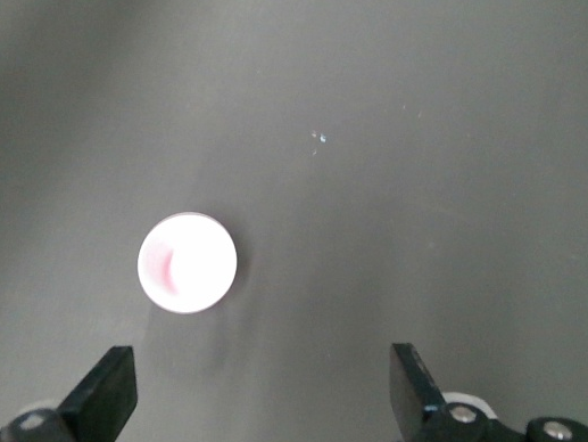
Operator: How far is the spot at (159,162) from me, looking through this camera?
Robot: 44cm
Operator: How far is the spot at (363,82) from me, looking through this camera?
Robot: 51cm
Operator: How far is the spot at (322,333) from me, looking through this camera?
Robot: 44cm
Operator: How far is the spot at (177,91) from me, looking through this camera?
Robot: 46cm
